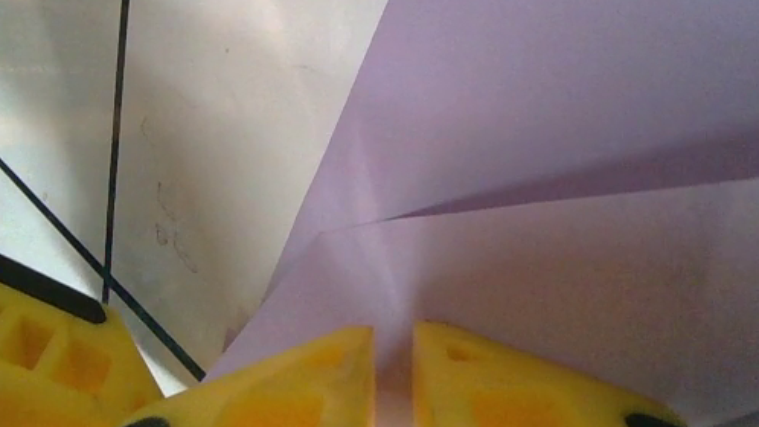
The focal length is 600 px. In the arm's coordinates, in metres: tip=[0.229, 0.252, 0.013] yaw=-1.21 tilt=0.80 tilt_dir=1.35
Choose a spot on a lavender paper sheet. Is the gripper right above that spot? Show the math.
Lavender paper sheet: at (569, 49)
Going straight down, the gripper lands at: (412, 346)
Gap right in the picture ~ 0.027 m
Gap up in the picture ~ 0.045 m
Picture right, in the arm's axes = (cos(yaw), sin(yaw)) = (cos(-1.21), sin(-1.21)) = (0.353, -0.936)
Picture up, in the arm's axes = (-sin(yaw), cos(yaw)) = (0.936, 0.353)
Move = gap right * picture right + gap up * picture up = 0.027 * (0.353, -0.936) + 0.045 * (0.936, 0.353) = (0.052, -0.009) m
Target = tip + move = (0.229, 0.252) + (0.052, -0.009) = (0.281, 0.243) m
Length of the move = sqrt(0.052**2 + (-0.009)**2) = 0.053 m
Lined up (within 0.02 m)? 0.053 >= 0.02, so no
